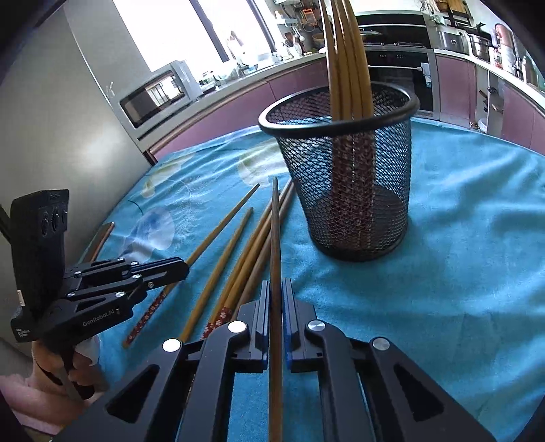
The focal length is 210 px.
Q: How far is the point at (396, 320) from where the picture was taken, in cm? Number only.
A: 9.6
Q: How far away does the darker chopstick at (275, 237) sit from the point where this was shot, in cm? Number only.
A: 15.0
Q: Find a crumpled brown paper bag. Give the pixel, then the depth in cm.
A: Not in view
